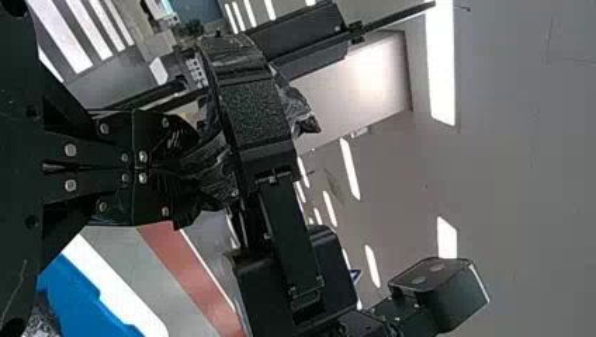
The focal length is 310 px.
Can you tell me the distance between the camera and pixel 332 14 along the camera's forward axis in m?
1.648

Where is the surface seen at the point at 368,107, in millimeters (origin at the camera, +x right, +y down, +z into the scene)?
(629, -535, 2708)

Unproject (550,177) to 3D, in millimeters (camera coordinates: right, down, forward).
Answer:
(1500, 61, 1793)

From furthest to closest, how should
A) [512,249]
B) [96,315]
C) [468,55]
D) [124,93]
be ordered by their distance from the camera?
[124,93], [512,249], [468,55], [96,315]

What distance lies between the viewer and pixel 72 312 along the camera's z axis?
0.443m

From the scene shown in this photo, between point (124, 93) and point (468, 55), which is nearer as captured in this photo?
point (468, 55)

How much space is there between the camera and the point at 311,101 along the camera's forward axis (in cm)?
252.4

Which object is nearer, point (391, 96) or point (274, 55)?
point (274, 55)

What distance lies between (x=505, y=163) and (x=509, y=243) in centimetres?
73.8

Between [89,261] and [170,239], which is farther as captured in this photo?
[170,239]

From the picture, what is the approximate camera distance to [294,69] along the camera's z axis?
1736 mm

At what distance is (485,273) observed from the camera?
2.834 metres

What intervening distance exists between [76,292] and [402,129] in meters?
3.166

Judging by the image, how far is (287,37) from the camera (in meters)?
1.607

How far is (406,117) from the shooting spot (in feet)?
9.926

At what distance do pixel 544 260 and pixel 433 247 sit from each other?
156.2 cm

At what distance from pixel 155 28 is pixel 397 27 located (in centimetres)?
769.6

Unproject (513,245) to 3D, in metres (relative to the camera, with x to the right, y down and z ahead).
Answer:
(1.667, 0.603, 2.332)

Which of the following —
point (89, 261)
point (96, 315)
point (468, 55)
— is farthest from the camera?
point (468, 55)

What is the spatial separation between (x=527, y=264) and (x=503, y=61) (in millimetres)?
1545

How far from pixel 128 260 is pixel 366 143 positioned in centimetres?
312.4

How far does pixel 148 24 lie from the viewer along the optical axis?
6.480m

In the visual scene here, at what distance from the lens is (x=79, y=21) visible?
322.3 centimetres
